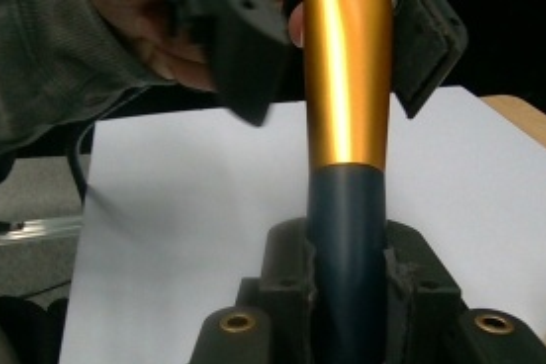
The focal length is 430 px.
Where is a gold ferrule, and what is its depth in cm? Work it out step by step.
Location: (347, 24)
Edge pixels: (305, 85), (388, 85)
Apparent size = 388 − 305 = 83 px
Real size ≈ 1.9 cm
Distance from the camera = focal length × real size ÷ apparent size = 430 × 1.9 ÷ 83 = 9.8 cm
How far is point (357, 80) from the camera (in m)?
0.093
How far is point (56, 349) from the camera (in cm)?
35.0
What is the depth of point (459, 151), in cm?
48.4
